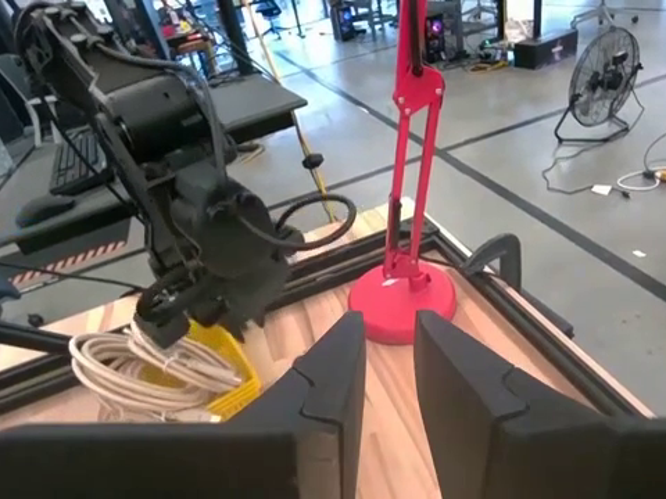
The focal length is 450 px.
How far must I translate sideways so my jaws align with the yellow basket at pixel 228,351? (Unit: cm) left: 14.7 cm
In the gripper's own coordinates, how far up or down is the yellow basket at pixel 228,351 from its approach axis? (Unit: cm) down: 22.7 cm
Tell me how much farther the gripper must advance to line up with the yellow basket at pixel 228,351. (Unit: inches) 13.4 in
